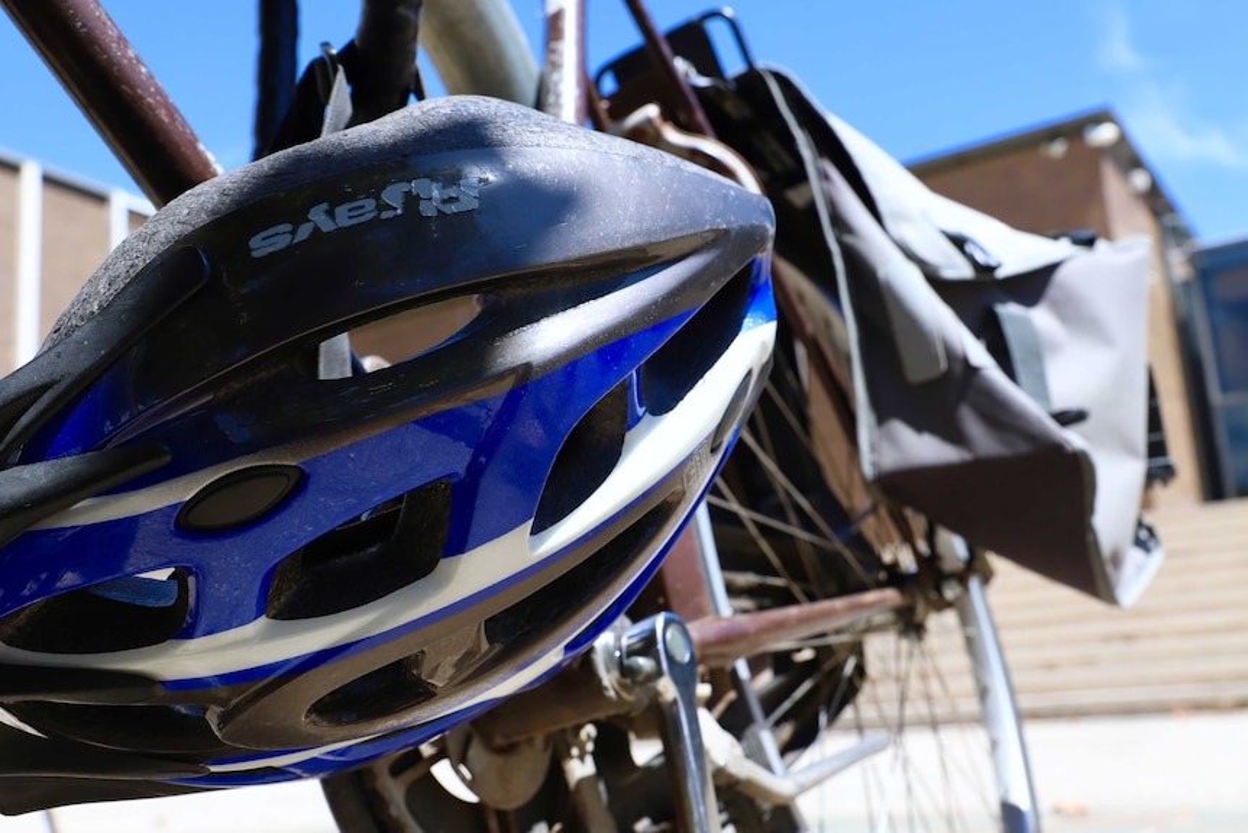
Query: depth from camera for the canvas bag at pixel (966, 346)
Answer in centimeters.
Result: The estimated depth of the canvas bag at pixel (966, 346) from the camera is 109.5 centimeters.
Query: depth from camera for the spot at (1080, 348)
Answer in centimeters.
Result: The estimated depth of the spot at (1080, 348) from the camera is 120.1 centimeters.
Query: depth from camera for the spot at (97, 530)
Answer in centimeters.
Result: The estimated depth of the spot at (97, 530) from the camera is 66.5 centimeters.
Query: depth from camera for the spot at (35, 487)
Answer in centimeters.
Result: The estimated depth of the spot at (35, 487) from the camera is 64.6 centimeters.
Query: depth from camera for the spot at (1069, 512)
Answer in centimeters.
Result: The estimated depth of the spot at (1069, 512) from the camera is 110.3 centimeters.
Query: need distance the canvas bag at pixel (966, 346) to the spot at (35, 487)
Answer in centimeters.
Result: The canvas bag at pixel (966, 346) and the spot at (35, 487) are 62.9 centimeters apart.
